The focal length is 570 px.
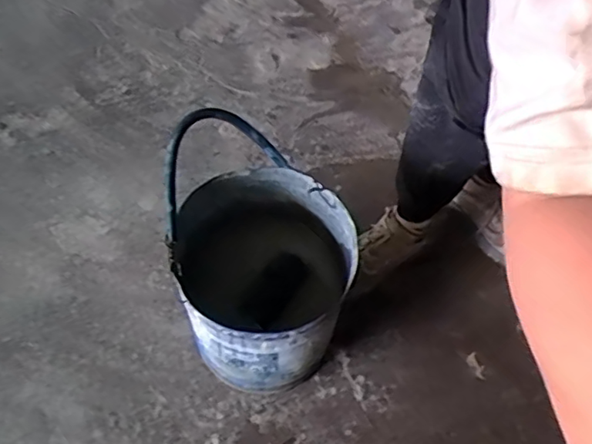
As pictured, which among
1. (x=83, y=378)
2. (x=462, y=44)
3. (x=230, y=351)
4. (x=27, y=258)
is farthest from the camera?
(x=27, y=258)

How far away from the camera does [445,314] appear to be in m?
1.160

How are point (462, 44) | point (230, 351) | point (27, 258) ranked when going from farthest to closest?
point (27, 258) → point (230, 351) → point (462, 44)

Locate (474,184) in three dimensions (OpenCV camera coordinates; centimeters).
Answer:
(34.9, -7.3, 111.7)

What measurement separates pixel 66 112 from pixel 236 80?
1.335 feet

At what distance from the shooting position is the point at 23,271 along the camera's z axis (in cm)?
114.9

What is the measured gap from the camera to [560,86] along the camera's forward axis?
20.3 centimetres

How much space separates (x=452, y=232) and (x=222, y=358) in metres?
0.576

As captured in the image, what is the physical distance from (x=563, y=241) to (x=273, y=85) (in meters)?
1.294

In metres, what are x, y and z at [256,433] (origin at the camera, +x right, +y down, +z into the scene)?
(-0.071, 0.381, 1.027)

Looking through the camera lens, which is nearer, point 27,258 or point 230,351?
point 230,351

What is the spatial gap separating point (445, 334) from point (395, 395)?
0.162m

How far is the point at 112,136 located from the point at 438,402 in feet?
2.935

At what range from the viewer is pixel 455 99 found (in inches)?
31.80

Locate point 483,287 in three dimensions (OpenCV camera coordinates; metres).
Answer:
(0.386, 0.134, 1.174)

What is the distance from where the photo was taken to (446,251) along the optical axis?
1.215 meters

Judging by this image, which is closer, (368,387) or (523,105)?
(523,105)

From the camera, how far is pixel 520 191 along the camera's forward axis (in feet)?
0.773

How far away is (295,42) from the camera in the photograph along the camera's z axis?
61.29 inches

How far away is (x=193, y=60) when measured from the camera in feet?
4.810

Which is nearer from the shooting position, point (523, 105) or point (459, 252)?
point (523, 105)

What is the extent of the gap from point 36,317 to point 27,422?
7.61 inches

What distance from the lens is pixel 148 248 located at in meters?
1.187
